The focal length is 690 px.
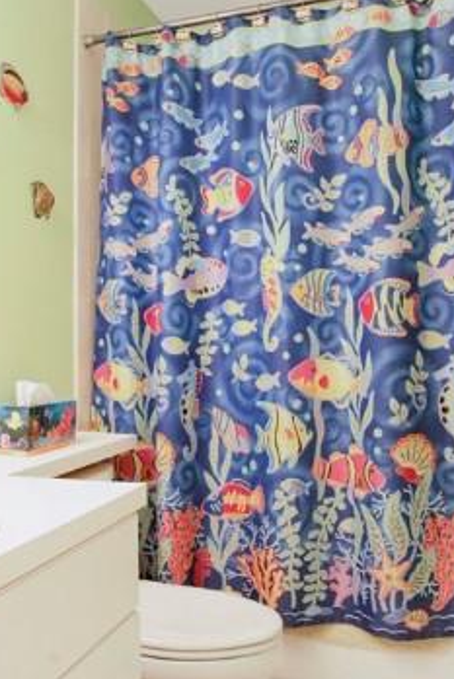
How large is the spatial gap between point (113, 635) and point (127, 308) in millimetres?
1167

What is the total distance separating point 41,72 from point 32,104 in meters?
0.12

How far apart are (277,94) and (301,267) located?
0.51 m

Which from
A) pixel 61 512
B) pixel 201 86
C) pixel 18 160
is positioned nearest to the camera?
pixel 61 512

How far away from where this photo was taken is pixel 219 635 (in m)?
1.56

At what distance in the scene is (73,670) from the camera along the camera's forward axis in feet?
3.38

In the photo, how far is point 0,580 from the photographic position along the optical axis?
836 millimetres

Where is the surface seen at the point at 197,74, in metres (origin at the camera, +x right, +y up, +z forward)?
(-0.10, 0.83, 2.18)

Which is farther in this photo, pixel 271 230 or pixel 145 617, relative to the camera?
pixel 271 230

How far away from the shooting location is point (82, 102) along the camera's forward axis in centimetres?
219

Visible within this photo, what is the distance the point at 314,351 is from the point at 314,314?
0.11 meters

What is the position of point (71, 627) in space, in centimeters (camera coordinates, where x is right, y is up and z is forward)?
(-24, -43, 102)

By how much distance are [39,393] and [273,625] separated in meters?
0.79

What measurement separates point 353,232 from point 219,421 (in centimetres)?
67

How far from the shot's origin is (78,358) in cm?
216

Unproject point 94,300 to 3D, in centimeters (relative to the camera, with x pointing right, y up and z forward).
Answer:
(-44, 13, 224)

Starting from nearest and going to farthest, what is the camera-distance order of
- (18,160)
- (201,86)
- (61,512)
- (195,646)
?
(61,512) → (195,646) → (18,160) → (201,86)

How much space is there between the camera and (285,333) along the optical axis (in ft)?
6.61

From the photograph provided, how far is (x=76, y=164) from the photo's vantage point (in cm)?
215

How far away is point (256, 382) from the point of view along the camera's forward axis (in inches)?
81.4

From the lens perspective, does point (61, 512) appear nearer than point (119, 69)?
Yes

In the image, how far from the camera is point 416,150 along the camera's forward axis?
78.7 inches
